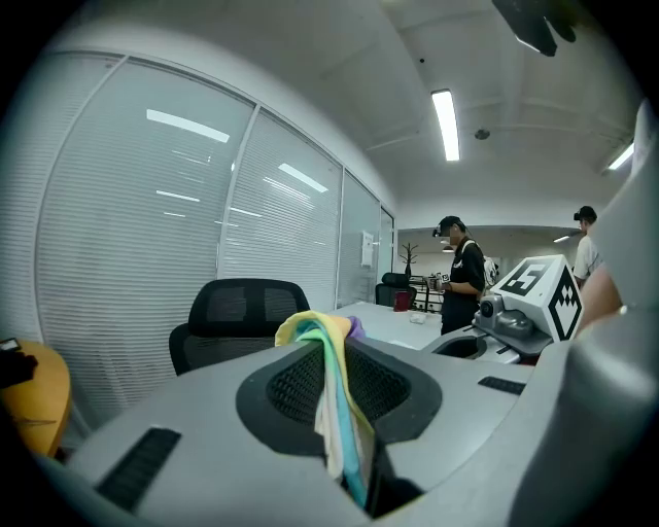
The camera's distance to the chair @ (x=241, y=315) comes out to 0.397m.
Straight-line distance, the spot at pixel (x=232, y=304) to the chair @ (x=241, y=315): 0.042m.
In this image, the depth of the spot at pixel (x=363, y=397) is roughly 0.073m.
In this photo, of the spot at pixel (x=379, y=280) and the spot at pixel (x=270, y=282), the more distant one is the spot at pixel (x=379, y=280).
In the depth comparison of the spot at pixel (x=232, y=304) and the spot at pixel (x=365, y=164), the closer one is the spot at pixel (x=232, y=304).
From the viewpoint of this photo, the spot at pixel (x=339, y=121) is 1.485m away.
